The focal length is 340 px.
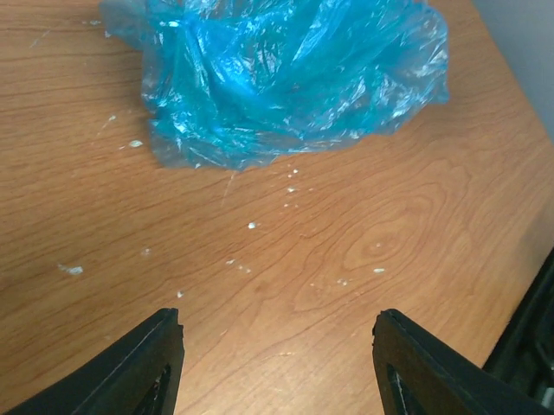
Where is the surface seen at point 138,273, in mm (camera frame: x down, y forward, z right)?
(32, 165, -66)

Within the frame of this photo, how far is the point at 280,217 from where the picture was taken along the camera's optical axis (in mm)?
218

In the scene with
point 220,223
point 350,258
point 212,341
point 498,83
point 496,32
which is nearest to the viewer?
point 212,341

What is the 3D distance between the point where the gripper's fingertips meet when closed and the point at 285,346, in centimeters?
10.7

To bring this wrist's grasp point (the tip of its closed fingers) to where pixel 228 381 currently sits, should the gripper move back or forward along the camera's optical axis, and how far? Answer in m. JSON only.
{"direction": "forward", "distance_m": 0.075}

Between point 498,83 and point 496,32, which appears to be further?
point 496,32

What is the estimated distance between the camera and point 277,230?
0.214 m

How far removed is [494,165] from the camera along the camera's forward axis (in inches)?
15.62

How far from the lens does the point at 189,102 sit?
0.535 ft

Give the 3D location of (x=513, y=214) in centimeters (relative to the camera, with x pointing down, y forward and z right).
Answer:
(0.7, 38.2, 27.3)

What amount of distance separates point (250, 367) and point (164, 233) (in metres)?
0.084

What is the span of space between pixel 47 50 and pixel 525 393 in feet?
1.416

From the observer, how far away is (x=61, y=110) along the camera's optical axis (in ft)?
0.558

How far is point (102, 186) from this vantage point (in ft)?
0.555

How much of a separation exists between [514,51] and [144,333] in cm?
71.4

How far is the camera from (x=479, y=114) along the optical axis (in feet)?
1.377

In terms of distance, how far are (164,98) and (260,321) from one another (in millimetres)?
127

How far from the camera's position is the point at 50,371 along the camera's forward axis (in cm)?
13.6

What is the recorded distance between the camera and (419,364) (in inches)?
2.59

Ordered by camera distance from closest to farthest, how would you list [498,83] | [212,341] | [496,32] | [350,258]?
[212,341] → [350,258] → [498,83] → [496,32]

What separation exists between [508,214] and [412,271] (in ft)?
0.636

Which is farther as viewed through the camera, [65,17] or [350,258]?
[350,258]

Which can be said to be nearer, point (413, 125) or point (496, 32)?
point (413, 125)

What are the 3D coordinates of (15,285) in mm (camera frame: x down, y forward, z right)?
(32, 139, -108)

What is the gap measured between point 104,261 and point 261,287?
84 millimetres

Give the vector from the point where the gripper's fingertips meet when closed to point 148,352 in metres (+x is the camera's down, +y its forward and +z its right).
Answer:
(-0.004, -0.024, -0.028)

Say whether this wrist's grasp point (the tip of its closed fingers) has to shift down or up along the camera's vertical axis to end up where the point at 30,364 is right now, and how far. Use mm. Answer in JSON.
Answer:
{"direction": "down", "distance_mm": 28}
